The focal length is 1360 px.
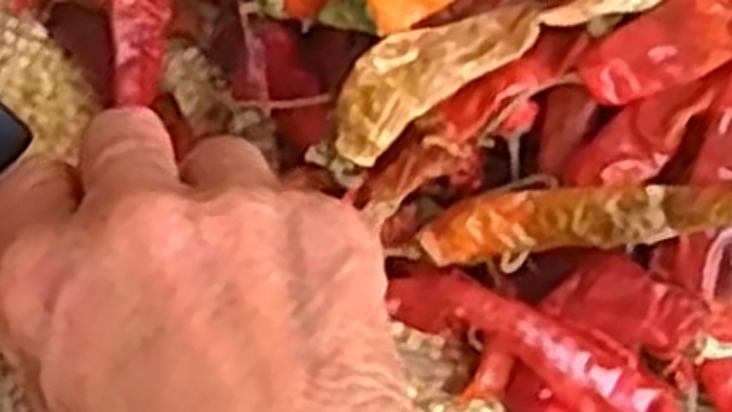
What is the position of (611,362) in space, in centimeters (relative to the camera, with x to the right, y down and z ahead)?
(6.1, 3.9, 34.4)

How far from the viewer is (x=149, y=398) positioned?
0.806 feet

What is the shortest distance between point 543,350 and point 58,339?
0.432 ft

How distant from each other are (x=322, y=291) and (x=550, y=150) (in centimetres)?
10.2

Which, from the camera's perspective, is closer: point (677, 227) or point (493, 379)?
point (677, 227)

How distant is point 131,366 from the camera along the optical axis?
24.9cm

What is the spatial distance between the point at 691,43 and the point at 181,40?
0.151 m

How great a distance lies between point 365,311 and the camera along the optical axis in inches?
10.42

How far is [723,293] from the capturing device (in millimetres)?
321

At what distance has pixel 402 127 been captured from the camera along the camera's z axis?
32.8 centimetres

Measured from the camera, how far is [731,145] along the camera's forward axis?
1.035 ft

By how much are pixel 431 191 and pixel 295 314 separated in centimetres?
10.0

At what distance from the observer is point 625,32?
0.325 meters

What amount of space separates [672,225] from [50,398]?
0.149 metres

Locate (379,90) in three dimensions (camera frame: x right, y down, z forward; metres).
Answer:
(0.003, -0.028, 0.326)

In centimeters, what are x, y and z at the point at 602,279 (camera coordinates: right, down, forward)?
(5.7, 1.7, 32.7)

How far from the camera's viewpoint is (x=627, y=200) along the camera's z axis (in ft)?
1.055

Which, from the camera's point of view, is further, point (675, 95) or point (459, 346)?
point (459, 346)

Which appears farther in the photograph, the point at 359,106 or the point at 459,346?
the point at 459,346

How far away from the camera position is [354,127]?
327 millimetres
